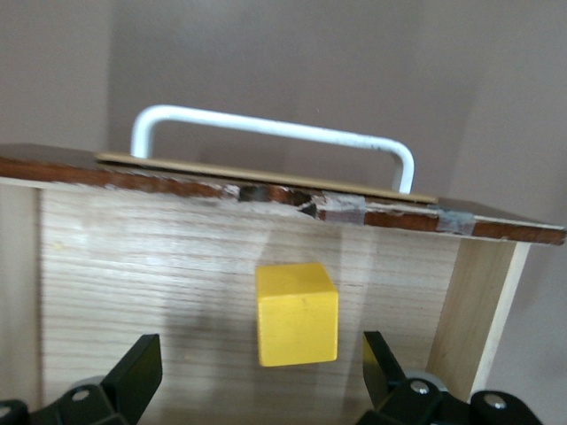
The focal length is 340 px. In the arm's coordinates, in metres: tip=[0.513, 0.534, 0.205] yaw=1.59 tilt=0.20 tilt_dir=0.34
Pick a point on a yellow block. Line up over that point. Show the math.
Yellow block: pixel (296, 294)
Spot straight below the gripper: (262, 291)
Offset right in the image ≈ 0.020 m
Offset up in the image ≈ 0.001 m
Image right, in the arm's axes = (cos(yaw), sin(yaw)) = (cos(1.59), sin(1.59)) = (-0.019, 1.000)
Image up, in the arm's axes = (-sin(yaw), cos(yaw)) = (-1.000, -0.019)
Move = offset right * image right + offset up * image up = 0.020 * (-0.019, 1.000) + 0.001 * (-1.000, -0.019) = (-0.001, 0.020) m
Goal = tip + move = (0.513, 0.534) + (-0.001, 0.020) = (0.512, 0.554) m
Distance to move = sqrt((-0.001)^2 + 0.020^2) = 0.02002 m
Lined up already (within 0.02 m)? 0.02002 >= 0.02, so no
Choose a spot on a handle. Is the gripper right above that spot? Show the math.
Handle: pixel (154, 114)
Spot straight below the gripper: (262, 291)
Offset right in the image ≈ -0.055 m
Offset up in the image ≈ 0.103 m
Image right, in the arm's axes = (cos(yaw), sin(yaw)) = (cos(1.59), sin(1.59)) = (-0.019, 1.000)
Image up, in the arm's axes = (-sin(yaw), cos(yaw)) = (-1.000, -0.019)
Move = offset right * image right + offset up * image up = -0.055 * (-0.019, 1.000) + 0.103 * (-1.000, -0.019) = (-0.102, -0.057) m
Goal = tip + move = (0.513, 0.534) + (-0.102, -0.057) = (0.411, 0.477) m
Distance to move = sqrt((-0.102)^2 + (-0.057)^2) = 0.117 m
Lined up (within 0.02 m)? 0.117 >= 0.02, so no
